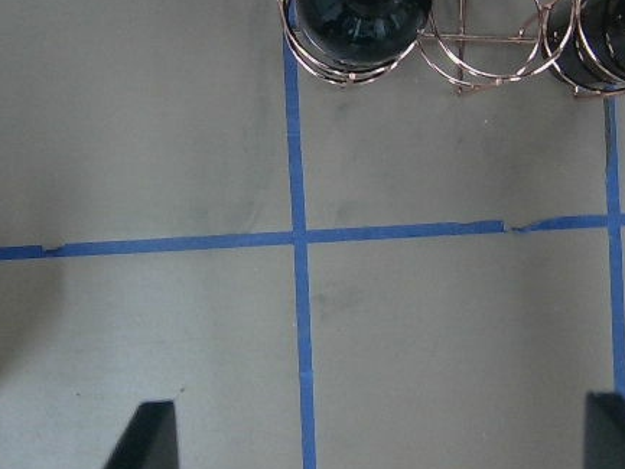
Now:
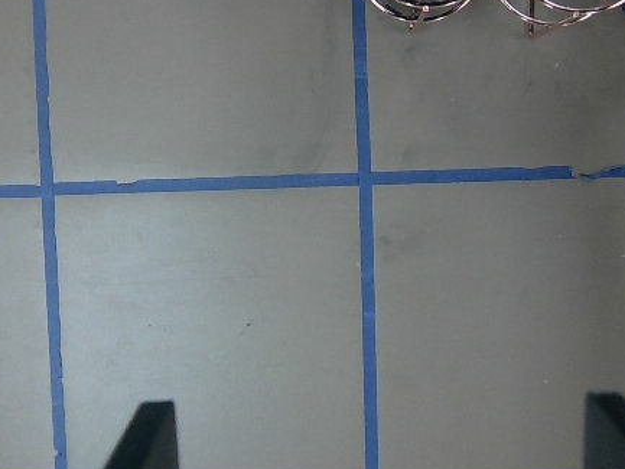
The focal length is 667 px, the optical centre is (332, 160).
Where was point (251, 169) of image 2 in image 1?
[184, 230]
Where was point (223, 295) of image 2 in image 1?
[155, 360]
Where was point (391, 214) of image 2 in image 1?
[327, 272]
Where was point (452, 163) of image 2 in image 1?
[386, 220]
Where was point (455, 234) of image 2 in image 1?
[391, 291]
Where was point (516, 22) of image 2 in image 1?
[444, 81]
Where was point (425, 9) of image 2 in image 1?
[351, 76]
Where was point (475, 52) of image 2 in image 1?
[406, 110]
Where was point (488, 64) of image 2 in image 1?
[419, 121]
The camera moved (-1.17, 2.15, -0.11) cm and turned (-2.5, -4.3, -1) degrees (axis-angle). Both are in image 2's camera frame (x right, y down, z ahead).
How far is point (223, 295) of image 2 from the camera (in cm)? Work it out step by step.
Match in image 1: (155, 360)
Lens distortion: small
Without the rotation = (155, 360) rotated by (2.5, 4.3, 1) degrees = (206, 323)
Disparity in y = 323 − 295 = 28 px
Pixels from centre = 323 − 160 = 163 px
Depth = (focal length × move down − pixels from centre × move ahead) ÷ disparity = (667 × 2.15 − 163 × (-0.11)) ÷ 28 = (1434.05 − (-17.93)) ÷ 28 = 1451.98 ÷ 28 = 51.9 cm
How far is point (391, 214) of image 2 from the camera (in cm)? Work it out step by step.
Match in image 1: (327, 272)
Lens distortion: small
Without the rotation = (327, 272) rotated by (2.5, 4.3, 1) degrees = (375, 243)
Disparity in y = 243 − 214 = 29 px
Pixels from centre = 243 − 160 = 83 px
Depth = (focal length × move down − pixels from centre × move ahead) ÷ disparity = (667 × 2.15 − 83 × (-0.11)) ÷ 29 = (1434.05 − (-9.13)) ÷ 29 = 1443.18 ÷ 29 = 49.8 cm
